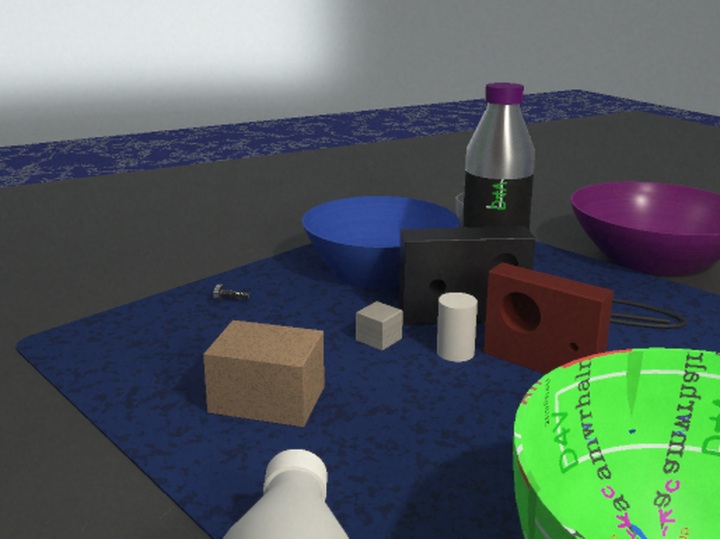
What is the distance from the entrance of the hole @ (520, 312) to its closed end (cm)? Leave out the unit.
2
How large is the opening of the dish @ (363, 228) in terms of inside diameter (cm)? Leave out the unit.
14
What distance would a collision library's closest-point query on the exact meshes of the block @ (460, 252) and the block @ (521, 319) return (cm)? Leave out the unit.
3
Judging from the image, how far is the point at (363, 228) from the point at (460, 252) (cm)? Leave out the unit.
18
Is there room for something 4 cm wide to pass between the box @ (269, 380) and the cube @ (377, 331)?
Yes.
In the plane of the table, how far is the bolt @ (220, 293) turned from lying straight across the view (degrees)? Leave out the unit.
15
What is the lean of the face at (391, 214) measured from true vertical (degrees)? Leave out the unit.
28
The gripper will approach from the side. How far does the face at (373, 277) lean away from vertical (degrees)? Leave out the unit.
33
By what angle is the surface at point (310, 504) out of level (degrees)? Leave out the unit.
32
